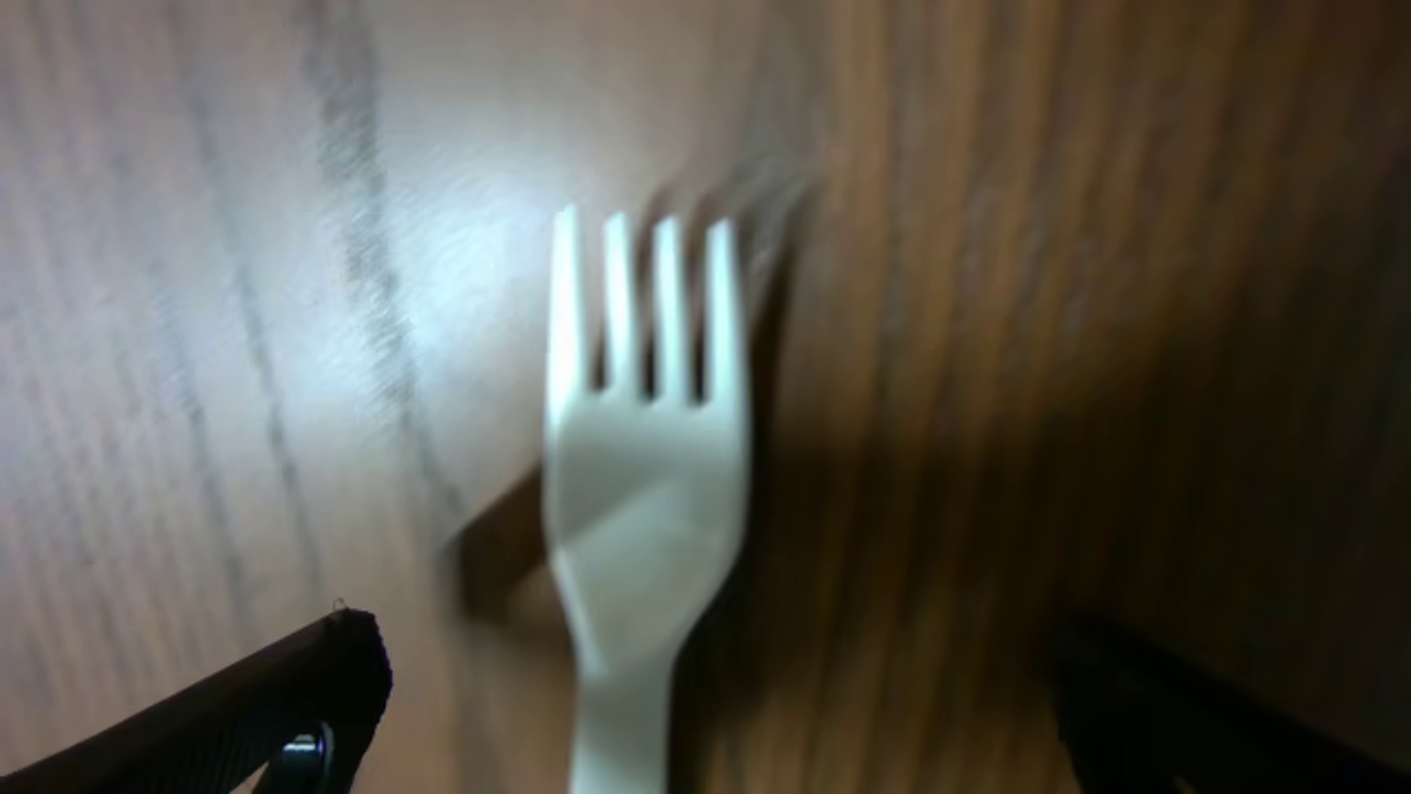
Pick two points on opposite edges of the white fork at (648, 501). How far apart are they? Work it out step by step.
True size ≈ 2.8 cm
Edge pixels: (545, 501), (744, 501)
Size in the image = 744 - 545 = 199 px
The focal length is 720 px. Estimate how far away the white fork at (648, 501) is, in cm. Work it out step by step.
Distance from the camera = focal length * true size / size in the image = 720 * 2.8 / 199 = 10.1 cm
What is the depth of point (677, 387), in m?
0.090
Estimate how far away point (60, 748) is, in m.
0.131
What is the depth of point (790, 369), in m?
0.090
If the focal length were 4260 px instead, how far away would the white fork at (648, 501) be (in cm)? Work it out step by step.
Distance from the camera = focal length * true size / size in the image = 4260 * 2.8 / 199 = 59.9 cm
